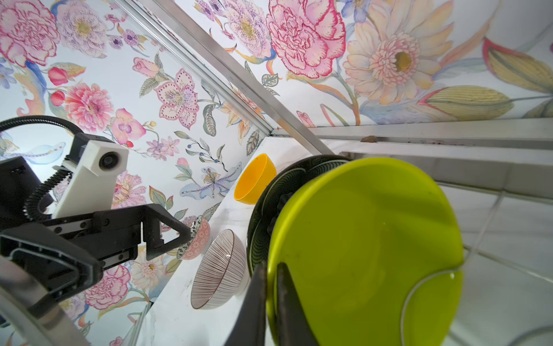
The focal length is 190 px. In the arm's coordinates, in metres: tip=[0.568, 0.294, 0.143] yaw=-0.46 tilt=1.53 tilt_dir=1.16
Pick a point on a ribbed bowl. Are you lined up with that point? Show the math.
Ribbed bowl: at (217, 267)
Where the gripper would land if lowered straight down: (349, 323)
Offset right in the picture ≈ -0.242 m
Offset up in the picture ≈ 0.164 m
Picture right, in the arm's axes = (cos(yaw), sin(yaw)) = (cos(-0.46), sin(-0.46)) = (0.896, -0.444)
Picture up, in the arm's axes = (-sin(yaw), cos(yaw)) = (0.444, 0.896)
Move = offset right × picture right + offset up × picture up = -0.242 × (0.896, -0.444) + 0.164 × (0.444, 0.896) = (-0.144, 0.254) m
Goal = tip + move = (0.568, 0.294) + (-0.144, 0.254) = (0.424, 0.548) m
Distance to move = √((-0.144)² + 0.254²) = 0.292 m
Lined up (within 0.02 m)? 0.292 ≥ 0.02, so no
